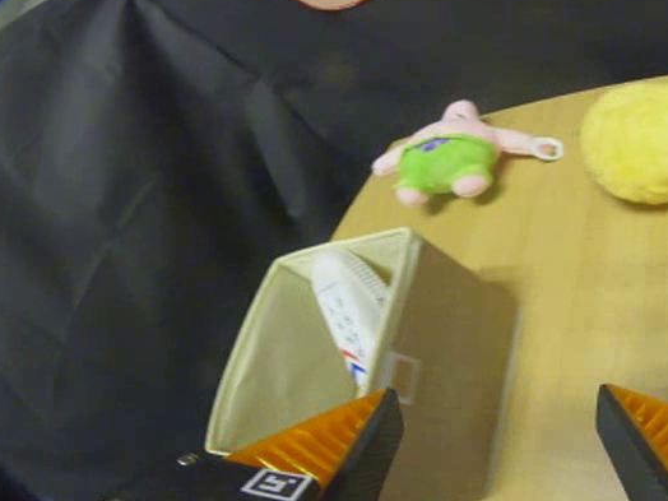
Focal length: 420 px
What is the distance between the camera and point column 177, row 33? (in m) Roughly is fine. Answer: 0.83 meters
I'd like to know how much farther point column 221, row 32 is than point column 569, row 235 from where the camera is. (in m) Roughly is fine. Answer: 0.47 meters
What is the distance between point column 177, row 33 and point column 606, row 255, measured point to point? (in m) Roughly is fine. Answer: 1.02 meters
Depth of point column 606, row 255 from the viewer? (in m) Roughly is fine. Answer: 0.32 meters
Distance between point column 569, row 235 and point column 550, row 441 please
(in m) Roughly is fine. Answer: 0.23 meters
Depth to point column 209, row 228, please. (in m) Roughly is fine. Answer: 1.00 meters
